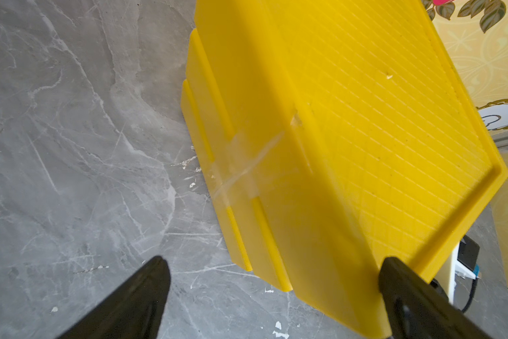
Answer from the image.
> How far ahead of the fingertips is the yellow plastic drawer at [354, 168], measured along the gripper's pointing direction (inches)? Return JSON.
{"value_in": 1.4}
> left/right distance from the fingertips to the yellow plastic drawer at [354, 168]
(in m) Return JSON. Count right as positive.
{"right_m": 0.043}
